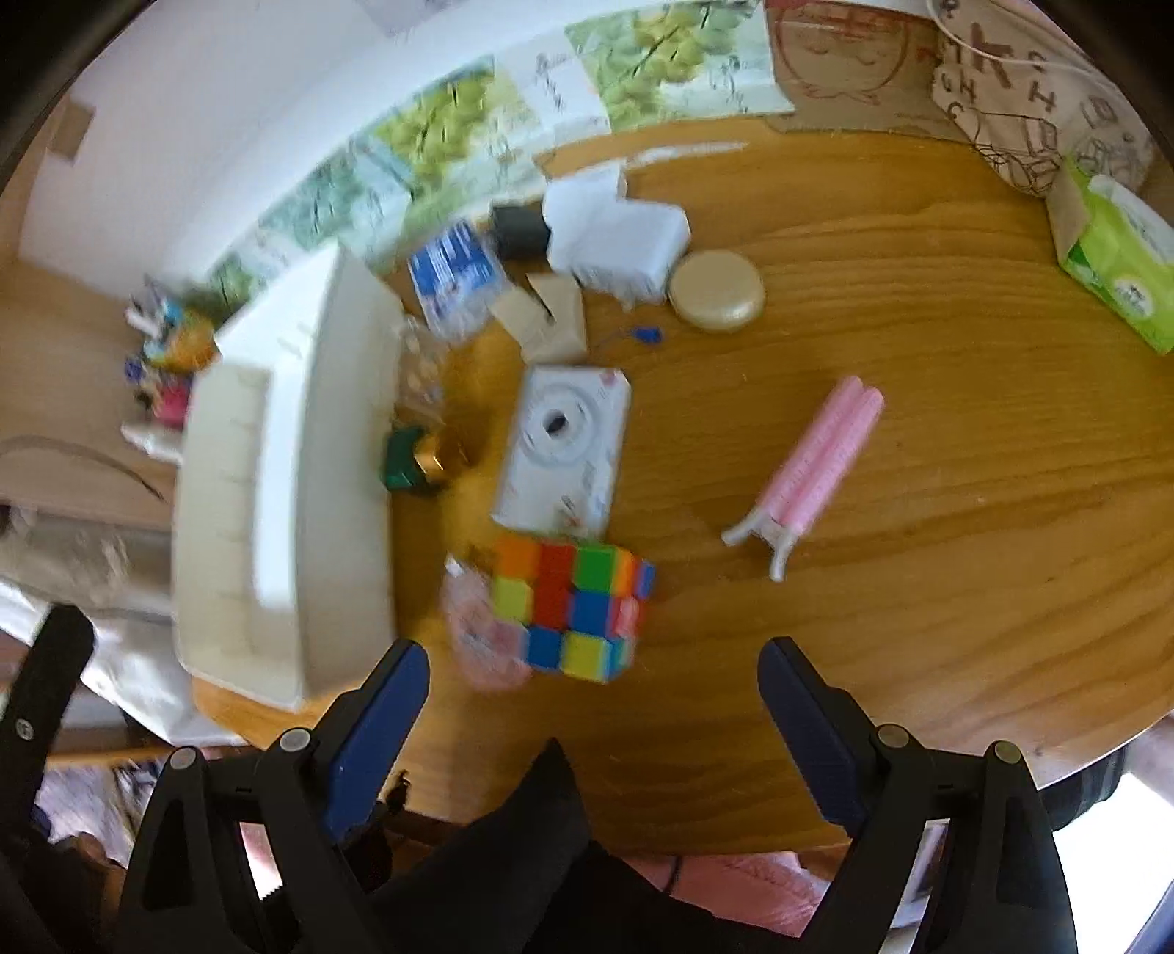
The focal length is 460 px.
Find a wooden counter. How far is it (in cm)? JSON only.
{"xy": [917, 352], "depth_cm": 18.8}
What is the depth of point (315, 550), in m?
0.213
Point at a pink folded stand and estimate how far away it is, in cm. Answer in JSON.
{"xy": [814, 459], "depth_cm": 18.5}
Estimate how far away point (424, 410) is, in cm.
25.4
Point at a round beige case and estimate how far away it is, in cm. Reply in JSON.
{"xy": [715, 287], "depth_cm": 21.4}
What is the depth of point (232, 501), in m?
0.342
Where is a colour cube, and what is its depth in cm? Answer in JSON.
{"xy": [568, 605], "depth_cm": 18.1}
